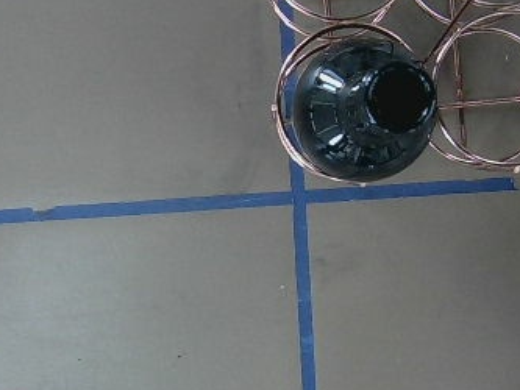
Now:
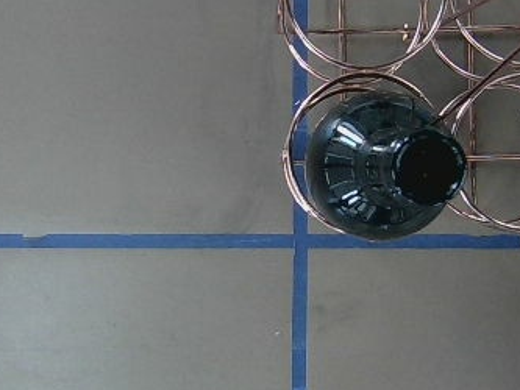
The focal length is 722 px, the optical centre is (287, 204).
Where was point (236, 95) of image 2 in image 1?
[227, 60]
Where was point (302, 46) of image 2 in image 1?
[285, 4]
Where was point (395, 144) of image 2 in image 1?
[367, 78]
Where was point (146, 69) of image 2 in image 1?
[137, 40]
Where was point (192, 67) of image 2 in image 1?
[183, 35]
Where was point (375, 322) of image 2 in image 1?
[376, 270]
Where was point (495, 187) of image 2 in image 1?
[485, 133]
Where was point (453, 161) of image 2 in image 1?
[421, 88]
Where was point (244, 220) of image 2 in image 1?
[243, 180]
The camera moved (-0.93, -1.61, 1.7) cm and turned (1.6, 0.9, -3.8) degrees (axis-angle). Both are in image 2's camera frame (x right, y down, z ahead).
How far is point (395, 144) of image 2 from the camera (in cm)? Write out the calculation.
In image 1: (367, 78)
Lens distortion: small
With the camera's turn undone = (367, 78) rotated by (-1.6, -0.9, 3.8) degrees = (363, 104)
Disparity in y = 104 - 144 = -40 px
Pixels from centre = 104 - 204 = -100 px
Depth = (focal length * move down - pixels from centre * move ahead) / disparity = (722 * (-1.61) - (-100) * 1.7) / (-40) = (-1162.42 - (-170)) / (-40) = -992.42 / (-40) = 24.8 cm
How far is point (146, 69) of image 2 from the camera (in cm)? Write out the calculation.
In image 1: (137, 40)
Lens distortion: small
With the camera's turn undone = (137, 40) rotated by (-1.6, -0.9, 3.8) degrees = (137, 51)
Disparity in y = 51 - 69 = -18 px
Pixels from centre = 51 - 204 = -153 px
Depth = (focal length * move down - pixels from centre * move ahead) / disparity = (722 * (-1.61) - (-153) * 1.7) / (-18) = (-1162.42 - (-260.1)) / (-18) = -902.32 / (-18) = 50.1 cm
